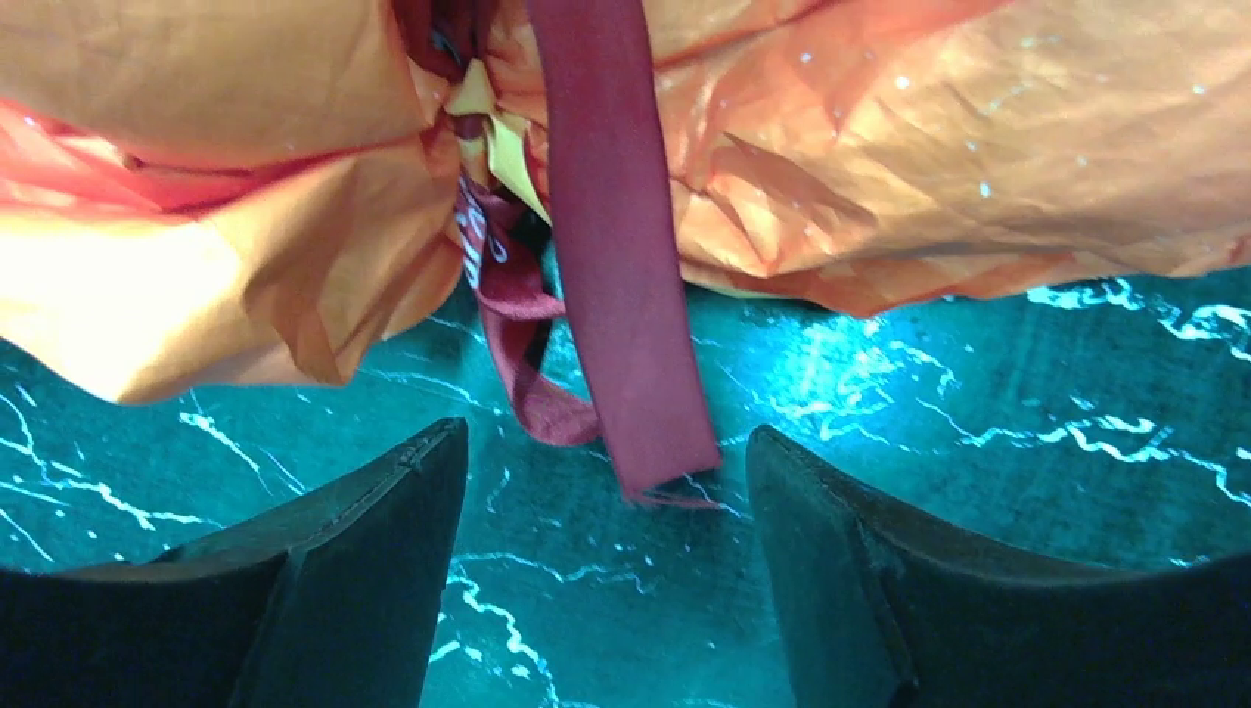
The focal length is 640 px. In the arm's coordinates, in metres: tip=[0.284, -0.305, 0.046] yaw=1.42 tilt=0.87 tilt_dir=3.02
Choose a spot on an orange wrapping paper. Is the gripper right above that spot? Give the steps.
Orange wrapping paper: at (978, 148)
Where the gripper would land: (605, 432)
Gap right in the image ~ 0.061 m
Gap up in the image ~ 0.051 m
Image right, in the arm's axes = (cos(yaw), sin(yaw)) = (cos(1.42), sin(1.42)) = (0.150, 0.989)
Image up, in the arm's axes = (-sin(yaw), cos(yaw)) = (-0.989, 0.150)
Move = gap right * image right + gap up * image up = 0.061 * (0.150, 0.989) + 0.051 * (-0.989, 0.150) = (-0.041, 0.068) m
Goal = tip + move = (0.284, -0.305) + (-0.041, 0.068) = (0.243, -0.237) m
Distance to move = sqrt((-0.041)**2 + 0.068**2) = 0.079 m
Lined up (within 0.02 m)? 0.079 >= 0.02, so no
